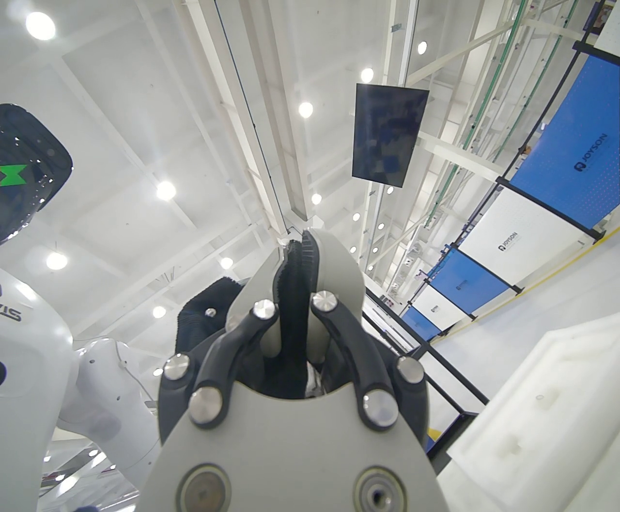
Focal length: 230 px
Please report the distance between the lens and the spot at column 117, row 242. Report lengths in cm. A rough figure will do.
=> 385
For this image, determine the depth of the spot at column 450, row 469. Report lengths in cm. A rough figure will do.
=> 40
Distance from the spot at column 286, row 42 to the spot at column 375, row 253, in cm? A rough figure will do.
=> 583
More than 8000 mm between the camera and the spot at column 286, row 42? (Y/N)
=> N
